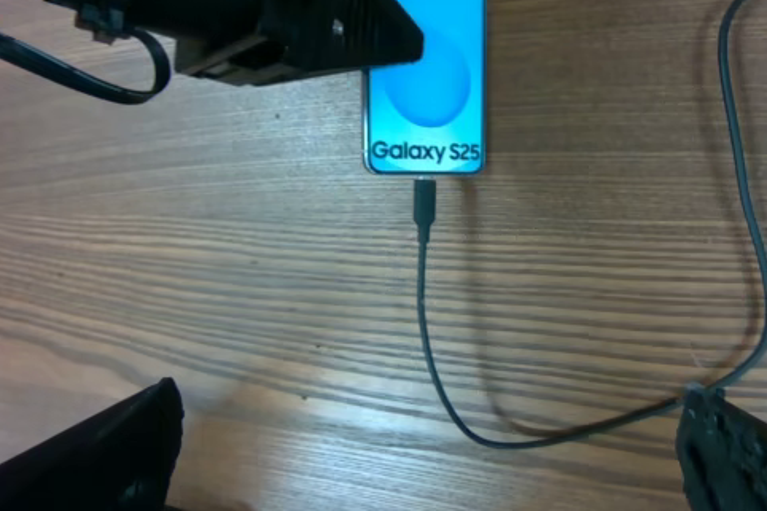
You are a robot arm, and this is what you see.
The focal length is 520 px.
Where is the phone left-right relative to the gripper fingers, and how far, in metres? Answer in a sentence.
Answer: The lateral offset of the phone from the gripper fingertips is 0.005 meters to the left.
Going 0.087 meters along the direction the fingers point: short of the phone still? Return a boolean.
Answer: true
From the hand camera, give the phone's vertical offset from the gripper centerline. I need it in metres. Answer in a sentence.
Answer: On the wrist cam picture, the phone is away from where the fingers aim, vertically, by 0.012 meters up.
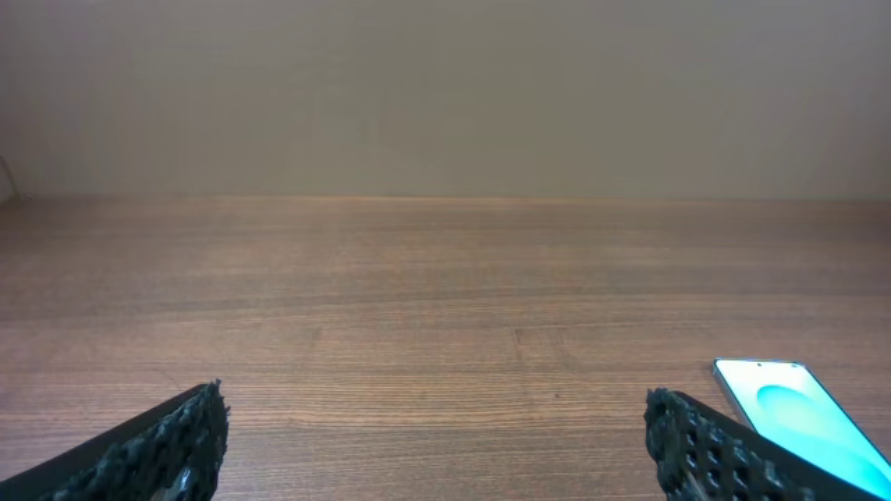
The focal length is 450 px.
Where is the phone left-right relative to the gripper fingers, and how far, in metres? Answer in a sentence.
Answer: The lateral offset of the phone from the gripper fingertips is 0.237 meters to the right.
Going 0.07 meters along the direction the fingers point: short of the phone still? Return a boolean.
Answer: true
